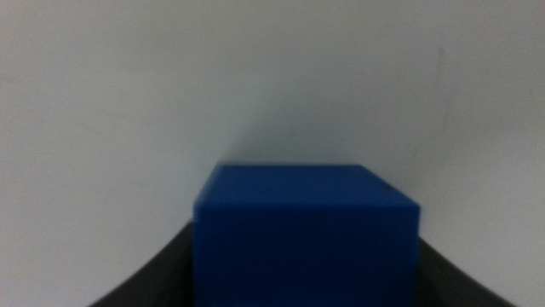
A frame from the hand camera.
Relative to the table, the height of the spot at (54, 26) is 0 cm.
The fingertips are 3 cm off the table.
